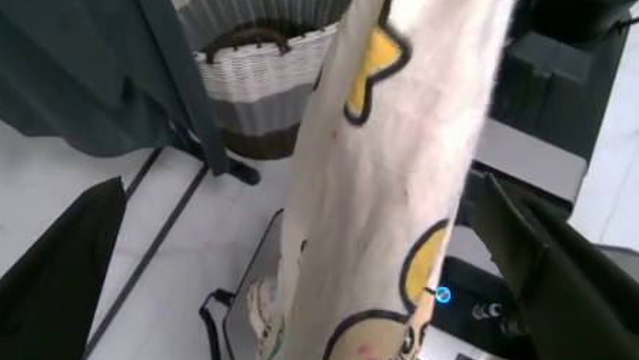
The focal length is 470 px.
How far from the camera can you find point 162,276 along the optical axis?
3.618 ft

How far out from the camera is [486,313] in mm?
457

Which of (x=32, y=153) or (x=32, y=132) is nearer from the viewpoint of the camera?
(x=32, y=132)

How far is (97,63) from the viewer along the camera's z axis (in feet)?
2.165

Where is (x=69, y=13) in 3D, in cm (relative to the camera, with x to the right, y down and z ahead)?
(-31.8, -21.3, 56.5)

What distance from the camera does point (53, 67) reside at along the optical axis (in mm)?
658

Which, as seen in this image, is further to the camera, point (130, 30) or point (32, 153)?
point (32, 153)

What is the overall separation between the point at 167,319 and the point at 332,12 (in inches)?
32.01

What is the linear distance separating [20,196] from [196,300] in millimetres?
572

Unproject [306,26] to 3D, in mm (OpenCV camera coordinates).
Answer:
(-35, -377, 1164)

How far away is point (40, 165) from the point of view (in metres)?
1.199

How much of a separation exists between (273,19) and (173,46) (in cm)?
56.6

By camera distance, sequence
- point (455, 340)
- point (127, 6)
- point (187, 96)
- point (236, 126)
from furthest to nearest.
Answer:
point (236, 126) > point (187, 96) > point (127, 6) > point (455, 340)

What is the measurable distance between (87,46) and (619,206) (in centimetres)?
114.0

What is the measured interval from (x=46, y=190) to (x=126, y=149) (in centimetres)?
44.2

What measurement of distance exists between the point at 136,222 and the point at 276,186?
0.373 metres

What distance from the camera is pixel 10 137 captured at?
1.219 meters

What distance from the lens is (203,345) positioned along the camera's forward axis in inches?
41.44

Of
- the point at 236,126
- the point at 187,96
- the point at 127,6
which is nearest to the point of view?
the point at 127,6

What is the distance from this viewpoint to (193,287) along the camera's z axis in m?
1.100

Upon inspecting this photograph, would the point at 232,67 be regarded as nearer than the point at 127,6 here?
No

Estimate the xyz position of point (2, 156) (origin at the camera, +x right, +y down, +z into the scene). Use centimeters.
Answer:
(-88.5, -6.8, 120.0)

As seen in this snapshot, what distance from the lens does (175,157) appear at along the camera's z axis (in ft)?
3.997
